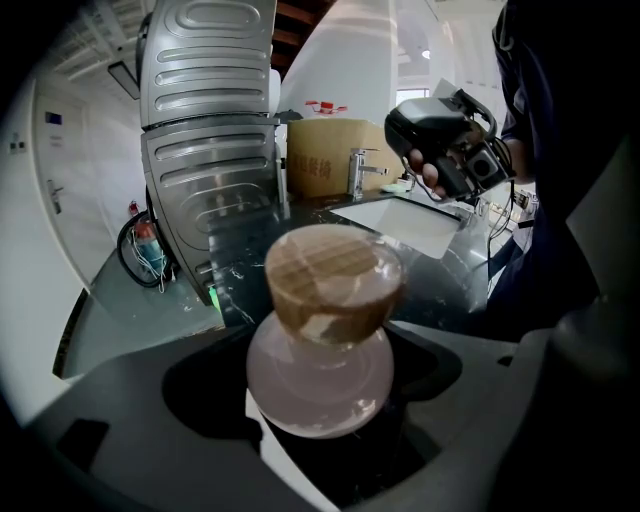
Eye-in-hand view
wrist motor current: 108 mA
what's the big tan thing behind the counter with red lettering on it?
a cardboard box
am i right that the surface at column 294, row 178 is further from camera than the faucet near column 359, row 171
Yes
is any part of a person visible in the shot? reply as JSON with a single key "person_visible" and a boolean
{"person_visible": true}
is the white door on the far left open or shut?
shut
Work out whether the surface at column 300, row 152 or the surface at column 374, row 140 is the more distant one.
The surface at column 300, row 152
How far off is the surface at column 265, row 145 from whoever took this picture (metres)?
0.520 meters
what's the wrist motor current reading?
108 mA
